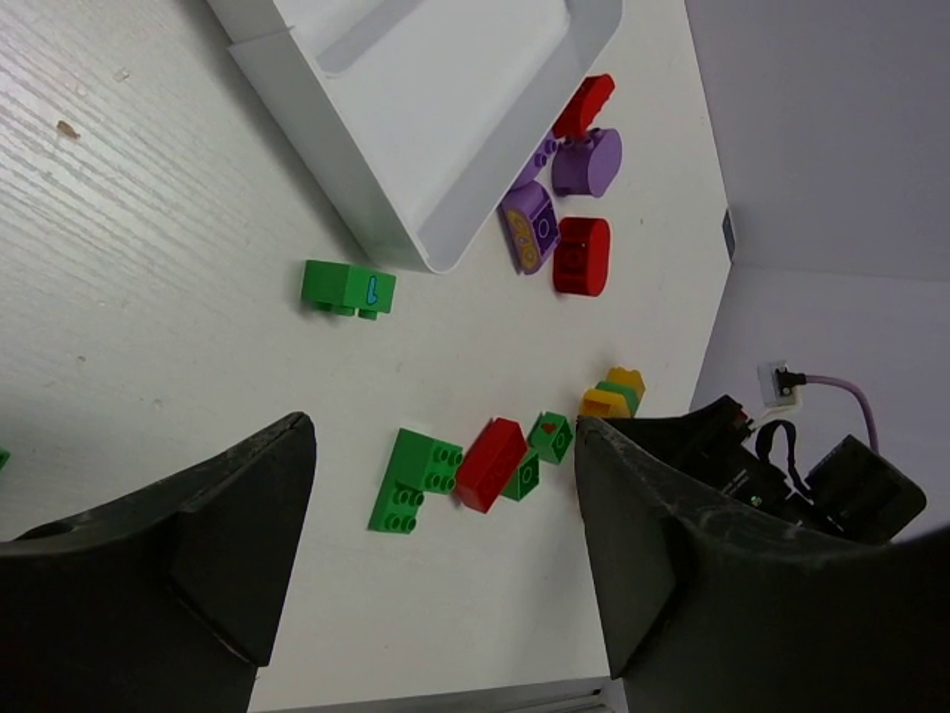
(1) Relative to the white tray seen at column 413, row 104, where is the green square brick seen at column 337, row 288 along the camera's left/right, up/down and forward/back axes?
A: 3.1 cm left / 10.7 cm up / 4.8 cm back
B: 3.1 cm left / 10.7 cm down / 4.8 cm back
C: 3.1 cm right / 10.7 cm down / 4.8 cm back
D: 3.1 cm right / 10.7 cm up / 4.8 cm back
Solution: B
(2) Does the green square brick seen at column 337, row 288 come in wider than 1 cm?
A: No
B: Yes
Solution: B
